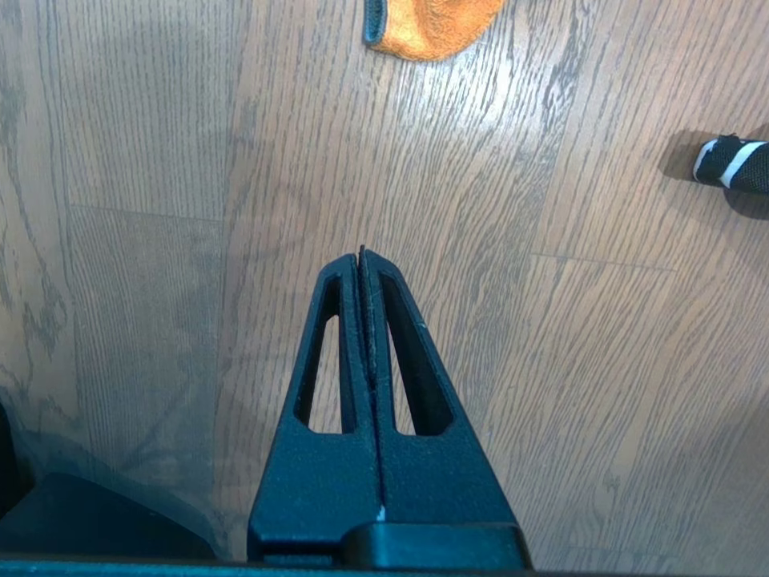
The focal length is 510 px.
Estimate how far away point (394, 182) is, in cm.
40.8
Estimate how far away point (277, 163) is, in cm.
40.4
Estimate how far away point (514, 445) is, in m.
0.504
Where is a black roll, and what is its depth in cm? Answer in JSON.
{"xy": [759, 168], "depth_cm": 32.6}
